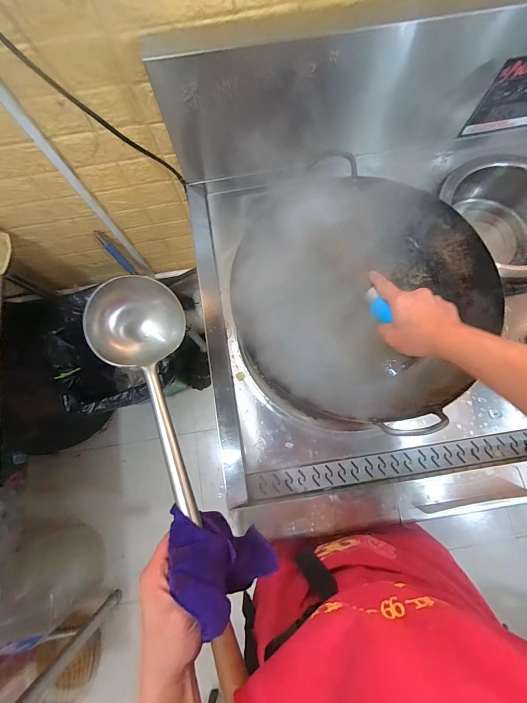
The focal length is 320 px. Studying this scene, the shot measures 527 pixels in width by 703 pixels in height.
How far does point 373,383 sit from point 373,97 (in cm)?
80.1

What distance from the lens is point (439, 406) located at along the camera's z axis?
44.9 centimetres

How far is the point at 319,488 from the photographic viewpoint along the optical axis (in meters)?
0.596

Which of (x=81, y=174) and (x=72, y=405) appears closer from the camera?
(x=81, y=174)

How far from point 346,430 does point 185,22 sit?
2.328ft

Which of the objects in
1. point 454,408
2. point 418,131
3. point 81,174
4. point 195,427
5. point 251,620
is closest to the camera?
point 251,620

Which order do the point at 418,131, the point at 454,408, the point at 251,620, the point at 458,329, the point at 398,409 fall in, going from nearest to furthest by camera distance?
the point at 458,329 → the point at 398,409 → the point at 251,620 → the point at 454,408 → the point at 418,131

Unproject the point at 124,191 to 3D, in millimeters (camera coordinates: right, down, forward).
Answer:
(-335, -387, 768)

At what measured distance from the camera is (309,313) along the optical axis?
50.1cm

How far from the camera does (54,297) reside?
107.1 centimetres

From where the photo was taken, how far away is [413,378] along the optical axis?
1.540ft

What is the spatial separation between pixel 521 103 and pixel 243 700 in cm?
99.0

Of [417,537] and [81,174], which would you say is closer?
[417,537]

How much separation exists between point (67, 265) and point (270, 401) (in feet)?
2.708

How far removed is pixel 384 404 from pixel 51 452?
1279mm

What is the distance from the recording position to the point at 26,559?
3.505 ft

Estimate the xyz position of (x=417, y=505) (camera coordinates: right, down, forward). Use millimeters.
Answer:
(264, 263, 544)

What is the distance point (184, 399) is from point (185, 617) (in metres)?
1.045

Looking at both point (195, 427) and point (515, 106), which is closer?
point (515, 106)

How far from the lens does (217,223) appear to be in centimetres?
71.6

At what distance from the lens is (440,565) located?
1.521 feet

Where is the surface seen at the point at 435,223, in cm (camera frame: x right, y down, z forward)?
(29.5, -21.9, 54.4)

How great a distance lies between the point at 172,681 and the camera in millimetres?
293
